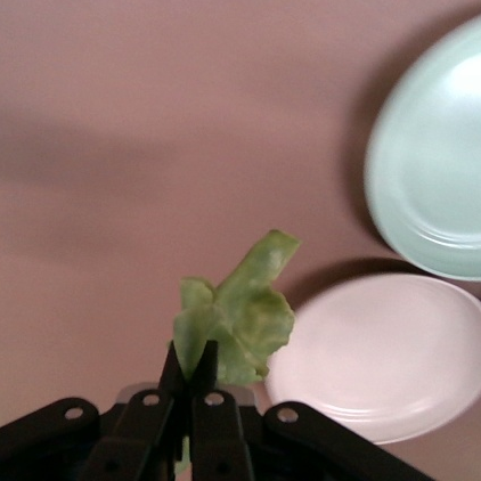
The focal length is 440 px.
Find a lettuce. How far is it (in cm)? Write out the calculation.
Pixel: (242, 315)
Edges: (182, 302), (291, 310)
Size in the image = √((291 − 182)² + (310 − 302)²) = 109 px
Physical size ≈ 4.2 cm
Depth = focal length × physical size ÷ size in the image = 440 × 4.2 ÷ 109 = 17.0 cm
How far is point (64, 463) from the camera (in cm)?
10.9
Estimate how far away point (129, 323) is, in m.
0.388
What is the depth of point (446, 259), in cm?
34.5
